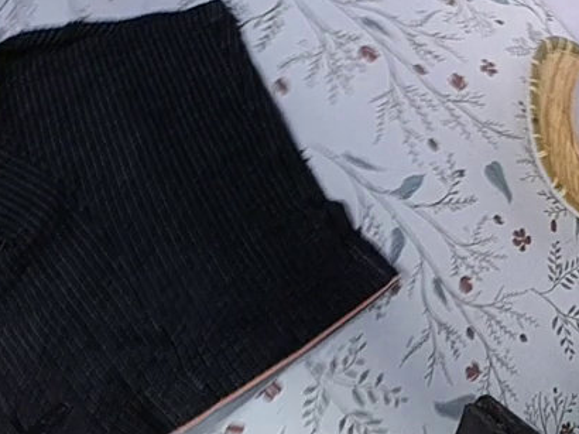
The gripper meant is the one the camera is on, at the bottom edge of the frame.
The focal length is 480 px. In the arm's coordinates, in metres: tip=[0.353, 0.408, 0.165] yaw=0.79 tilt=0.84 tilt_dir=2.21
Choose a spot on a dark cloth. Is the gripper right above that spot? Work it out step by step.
Dark cloth: pixel (98, 226)
Going straight down, the gripper lands at: (226, 396)
Offset right in the picture ≈ -0.070 m
Offset up in the picture ≈ 0.088 m
Picture right, in the arm's axes = (cos(yaw), sin(yaw)) = (cos(0.79), sin(0.79)) = (0.704, 0.710)
Picture up, in the arm's axes = (-sin(yaw), cos(yaw)) = (-0.710, 0.704)
Move = offset right × picture right + offset up × picture up = -0.070 × (0.704, 0.710) + 0.088 × (-0.710, 0.704) = (-0.112, 0.012) m
Goal = tip + move = (0.353, 0.408) + (-0.112, 0.012) = (0.241, 0.420) m
Distance to move = √((-0.112)² + 0.012²) = 0.113 m
Lined up (within 0.02 m)? 0.113 ≥ 0.02, so no
